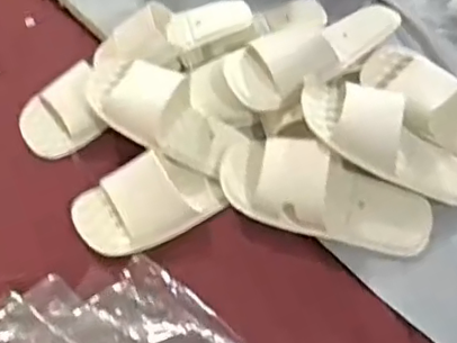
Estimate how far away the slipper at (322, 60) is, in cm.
92.8
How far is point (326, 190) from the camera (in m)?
0.797
